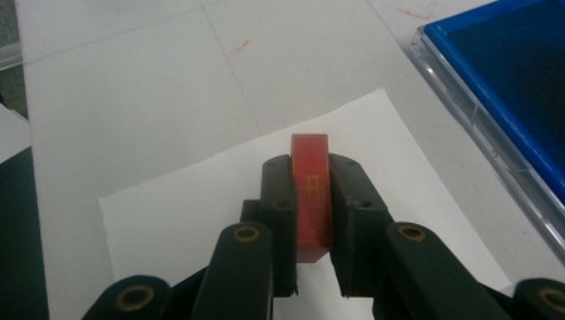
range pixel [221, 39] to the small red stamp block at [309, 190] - 13 centimetres
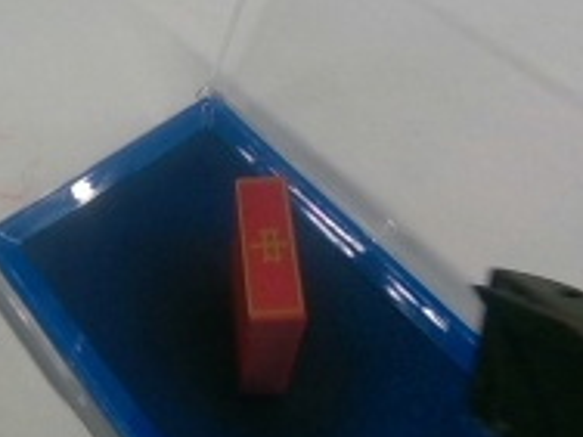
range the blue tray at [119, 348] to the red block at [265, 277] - 5 centimetres
